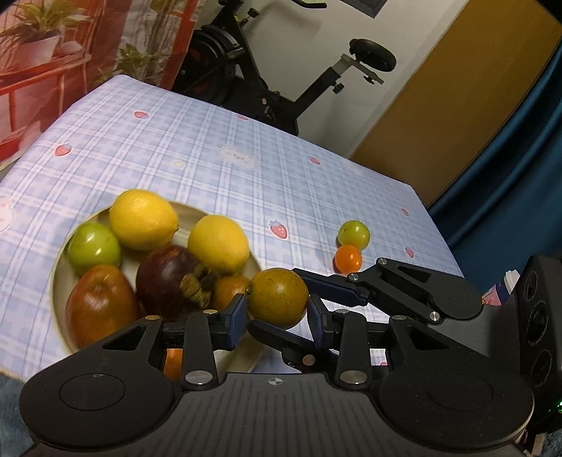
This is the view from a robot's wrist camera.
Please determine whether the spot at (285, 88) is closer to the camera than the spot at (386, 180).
Nope
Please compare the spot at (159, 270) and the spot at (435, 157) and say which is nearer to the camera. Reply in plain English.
Comparing the spot at (159, 270) with the spot at (435, 157), the nearer to the camera is the spot at (159, 270).
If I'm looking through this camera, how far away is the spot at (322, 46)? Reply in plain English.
Relative to the camera, the spot at (322, 46) sits at a depth of 1043 millimeters.
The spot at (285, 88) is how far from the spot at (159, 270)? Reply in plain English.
The straight-line distance between the spot at (159, 270) and the spot at (285, 88) is 1351 millimeters.
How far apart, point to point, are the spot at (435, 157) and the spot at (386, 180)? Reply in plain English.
Going straight from the spot at (435, 157) to the spot at (386, 180) covers 205 millimeters.
